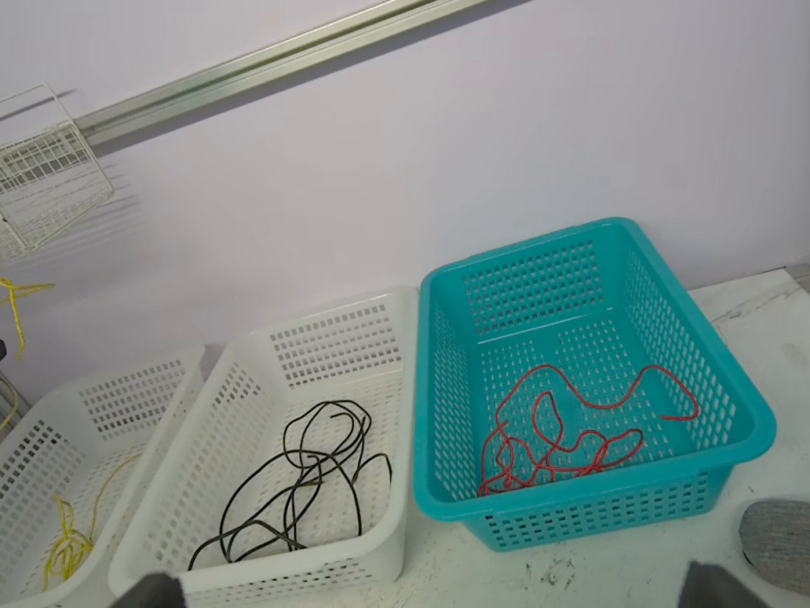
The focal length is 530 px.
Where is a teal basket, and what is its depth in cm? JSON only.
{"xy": [574, 299], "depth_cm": 67.0}
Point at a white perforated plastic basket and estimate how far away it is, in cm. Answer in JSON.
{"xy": [114, 408], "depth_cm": 76.1}
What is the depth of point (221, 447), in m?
0.602
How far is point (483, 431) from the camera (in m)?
0.574
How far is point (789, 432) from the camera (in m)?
0.466
